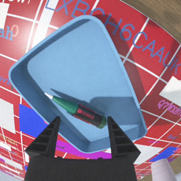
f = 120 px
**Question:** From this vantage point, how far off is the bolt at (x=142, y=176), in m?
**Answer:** 0.338 m

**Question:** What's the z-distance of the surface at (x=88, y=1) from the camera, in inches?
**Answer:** 3.7 in

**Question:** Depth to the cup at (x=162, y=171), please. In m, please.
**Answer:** 0.240 m

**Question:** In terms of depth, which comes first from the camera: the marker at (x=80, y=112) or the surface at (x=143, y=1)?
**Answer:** the marker at (x=80, y=112)

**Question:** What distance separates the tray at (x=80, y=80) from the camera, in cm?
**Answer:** 13.9 cm

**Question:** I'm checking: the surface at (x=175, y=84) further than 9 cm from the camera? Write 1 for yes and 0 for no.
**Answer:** 1

